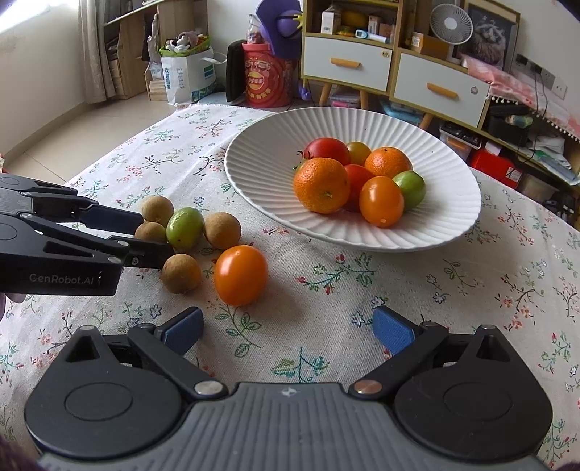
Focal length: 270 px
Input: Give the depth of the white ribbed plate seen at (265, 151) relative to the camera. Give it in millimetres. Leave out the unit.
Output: 221
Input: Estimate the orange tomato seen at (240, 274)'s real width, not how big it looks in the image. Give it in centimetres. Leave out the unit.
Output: 3.2
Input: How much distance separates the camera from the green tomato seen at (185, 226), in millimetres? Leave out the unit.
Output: 172
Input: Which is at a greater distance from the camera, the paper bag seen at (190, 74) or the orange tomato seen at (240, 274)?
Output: paper bag
